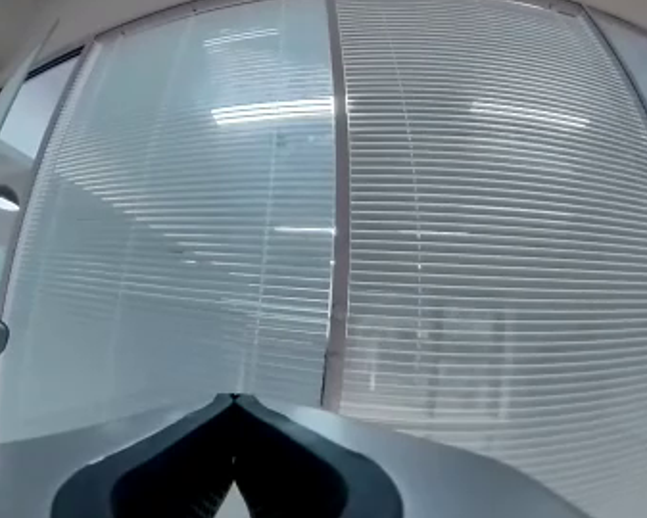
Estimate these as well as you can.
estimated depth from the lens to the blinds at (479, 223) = 0.573 m.
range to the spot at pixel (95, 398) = 0.509 m.
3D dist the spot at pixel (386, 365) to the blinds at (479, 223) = 0.321 m.
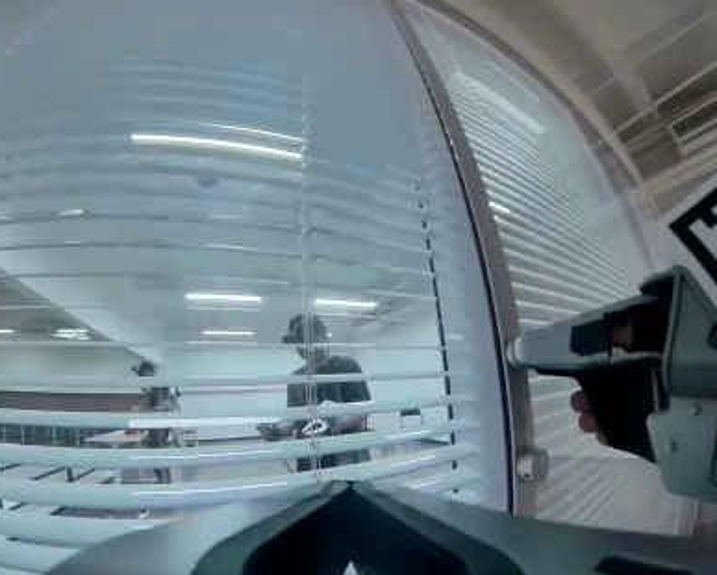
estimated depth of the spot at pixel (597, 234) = 0.499 m.
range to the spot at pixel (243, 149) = 0.206 m.
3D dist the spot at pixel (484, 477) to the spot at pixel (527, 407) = 0.074 m.
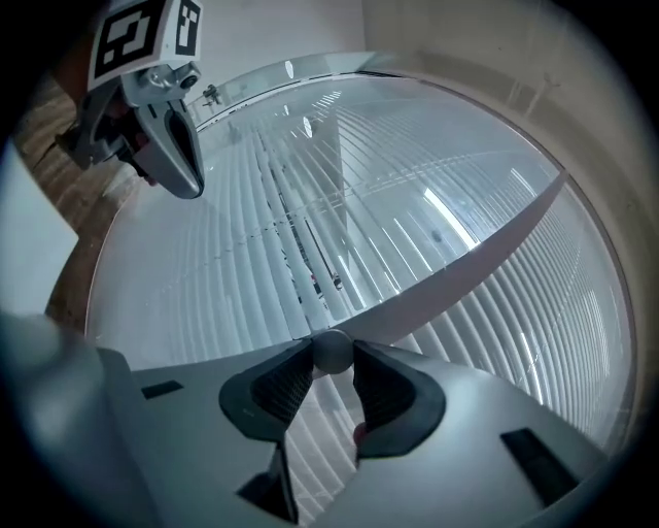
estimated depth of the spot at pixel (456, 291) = 0.116 m.
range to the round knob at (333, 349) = 0.106 m.
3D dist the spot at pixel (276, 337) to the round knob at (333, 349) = 0.054 m.
